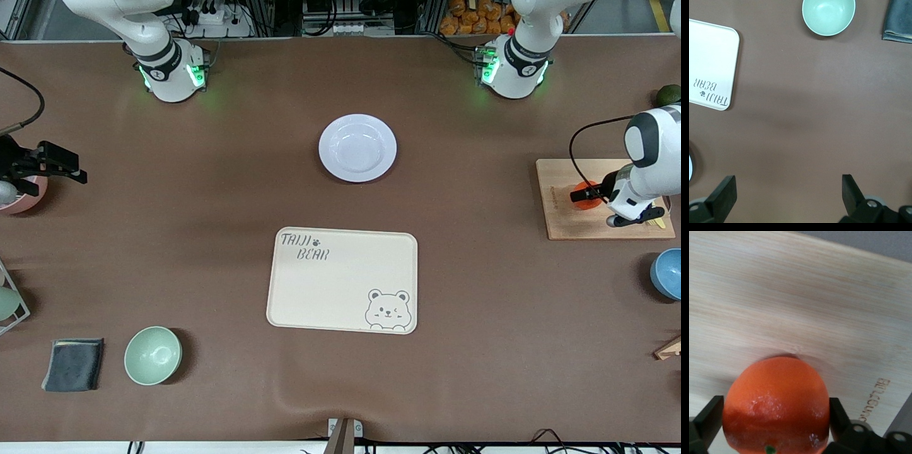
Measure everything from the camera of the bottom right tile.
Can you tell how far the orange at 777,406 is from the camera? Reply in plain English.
The orange at 777,406 appears at a camera distance of 11.3 cm.
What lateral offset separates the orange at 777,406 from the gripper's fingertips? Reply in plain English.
The horizontal offset in the image from the tool tip to the orange at 777,406 is 0.4 cm to the right.
